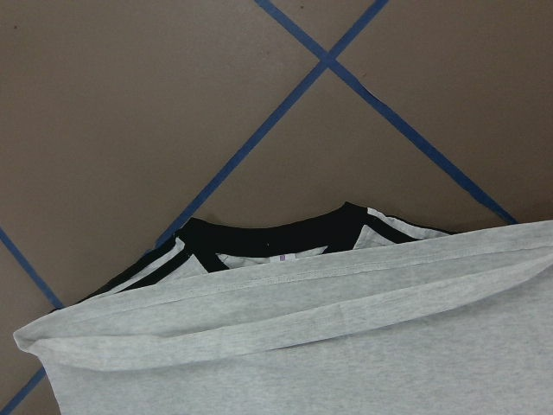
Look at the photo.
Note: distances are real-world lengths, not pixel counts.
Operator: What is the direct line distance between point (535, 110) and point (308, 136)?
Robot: They're about 20 cm apart.
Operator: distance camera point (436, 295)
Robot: Roughly 35 cm from the viewpoint.
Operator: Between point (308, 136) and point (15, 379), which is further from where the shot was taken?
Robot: point (15, 379)
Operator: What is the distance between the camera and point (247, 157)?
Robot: About 40 cm.
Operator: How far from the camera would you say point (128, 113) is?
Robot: Somewhere near 44 cm.
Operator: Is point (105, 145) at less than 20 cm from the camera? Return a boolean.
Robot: False
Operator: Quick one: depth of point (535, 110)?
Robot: About 35 cm.
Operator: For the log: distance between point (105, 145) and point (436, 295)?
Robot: Approximately 37 cm.
